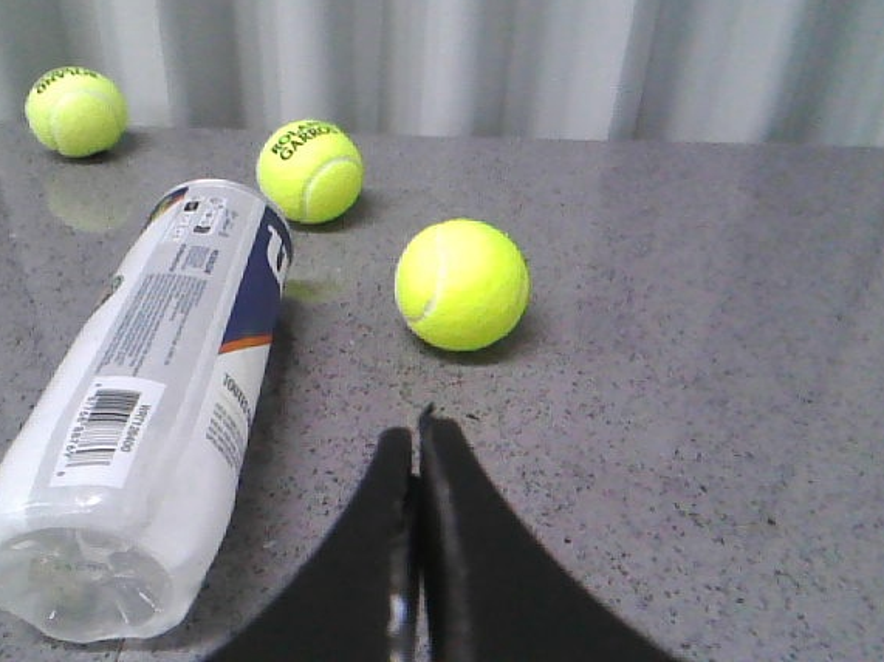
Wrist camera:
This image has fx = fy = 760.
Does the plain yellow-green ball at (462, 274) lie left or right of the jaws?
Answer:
I'd say right.
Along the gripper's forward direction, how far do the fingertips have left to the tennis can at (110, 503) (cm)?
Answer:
8.5 cm forward.
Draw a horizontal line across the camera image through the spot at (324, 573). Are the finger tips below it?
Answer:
No.
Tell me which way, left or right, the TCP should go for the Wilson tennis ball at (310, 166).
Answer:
For the Wilson tennis ball at (310, 166), it's left.
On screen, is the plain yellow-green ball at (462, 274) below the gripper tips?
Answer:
No.
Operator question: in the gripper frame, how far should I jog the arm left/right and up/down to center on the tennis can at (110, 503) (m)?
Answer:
The in-plane displacement from the gripper axis to the tennis can at (110, 503) amounts to 0.089 m to the left and 0.068 m down.
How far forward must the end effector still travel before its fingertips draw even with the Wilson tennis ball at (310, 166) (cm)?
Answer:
Still 36.0 cm.
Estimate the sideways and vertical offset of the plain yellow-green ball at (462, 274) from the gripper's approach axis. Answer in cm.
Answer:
Go 2.1 cm to the right and 5.5 cm down.
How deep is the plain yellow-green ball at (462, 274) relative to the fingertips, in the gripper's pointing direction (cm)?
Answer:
Close to 23.6 cm.
